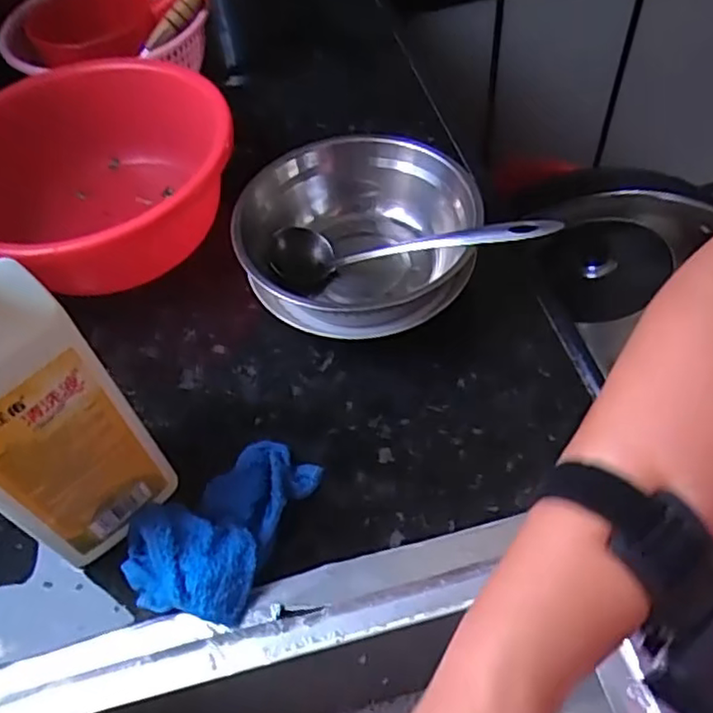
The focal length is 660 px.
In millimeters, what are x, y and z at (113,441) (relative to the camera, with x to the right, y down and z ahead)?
(-152, 53, 410)

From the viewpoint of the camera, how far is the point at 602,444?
0.271 meters

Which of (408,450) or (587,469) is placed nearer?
(587,469)

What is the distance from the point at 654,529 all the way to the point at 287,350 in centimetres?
36.8

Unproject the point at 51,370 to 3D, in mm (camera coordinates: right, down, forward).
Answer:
(-160, 7, 345)

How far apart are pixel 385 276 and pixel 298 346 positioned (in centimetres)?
10.8

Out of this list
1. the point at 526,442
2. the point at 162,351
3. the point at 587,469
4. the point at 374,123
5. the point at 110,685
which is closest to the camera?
the point at 587,469

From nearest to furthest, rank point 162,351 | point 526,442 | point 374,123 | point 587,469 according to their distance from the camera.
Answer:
point 587,469 → point 526,442 → point 162,351 → point 374,123

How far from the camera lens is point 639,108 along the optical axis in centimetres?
130.1

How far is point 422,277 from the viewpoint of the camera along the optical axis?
1.999 feet

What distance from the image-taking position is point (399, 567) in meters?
0.454

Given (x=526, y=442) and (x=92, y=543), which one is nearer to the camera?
(x=92, y=543)

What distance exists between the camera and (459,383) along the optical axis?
537 millimetres

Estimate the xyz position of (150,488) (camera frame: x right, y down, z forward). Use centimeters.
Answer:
(-14.5, 9.3, 46.3)

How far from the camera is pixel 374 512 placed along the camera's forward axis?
1.578 feet

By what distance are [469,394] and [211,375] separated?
0.217 meters

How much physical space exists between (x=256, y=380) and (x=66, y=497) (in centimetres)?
18.7

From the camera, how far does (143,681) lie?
1.388ft

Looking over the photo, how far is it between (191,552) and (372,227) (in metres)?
0.347

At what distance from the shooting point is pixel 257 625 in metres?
0.439

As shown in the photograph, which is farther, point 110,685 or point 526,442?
point 526,442

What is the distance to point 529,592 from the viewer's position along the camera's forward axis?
0.817 ft

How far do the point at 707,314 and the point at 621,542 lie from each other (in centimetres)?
10.1
